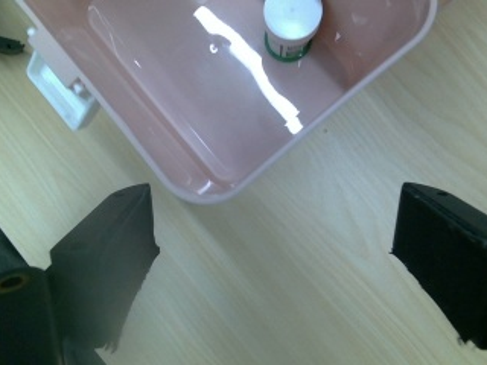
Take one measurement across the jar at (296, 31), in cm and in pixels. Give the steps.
True size: about 3.5 cm
Endpoints: (265, 31), (317, 31)
Apparent size = 317 - 265 = 52 px
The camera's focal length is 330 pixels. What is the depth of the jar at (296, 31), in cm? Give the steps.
Depth = focal length * true size / apparent size = 330 * 3.5 / 52 = 22.2 cm
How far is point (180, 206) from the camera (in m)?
0.288
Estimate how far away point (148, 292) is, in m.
0.291
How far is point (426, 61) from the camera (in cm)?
27.5
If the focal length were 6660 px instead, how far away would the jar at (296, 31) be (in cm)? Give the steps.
Depth = focal length * true size / apparent size = 6660 * 3.5 / 52 = 448.3 cm
